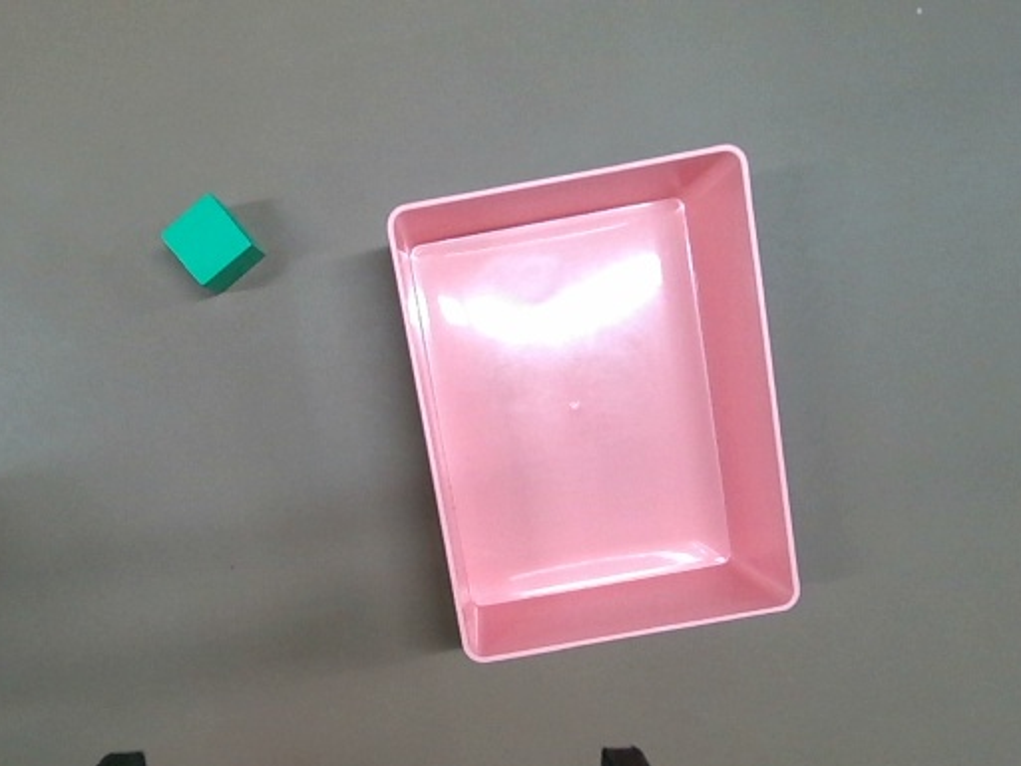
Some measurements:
[request] What horizontal direction, left or right, takes the green cube at column 207, row 239 to the pink bin at column 588, row 317 in this picture?
[reply] right
[request] Is the green cube at column 207, row 239 too big across to fit between gripper fingers set to 2.4 centimeters? Yes or no?
[reply] yes
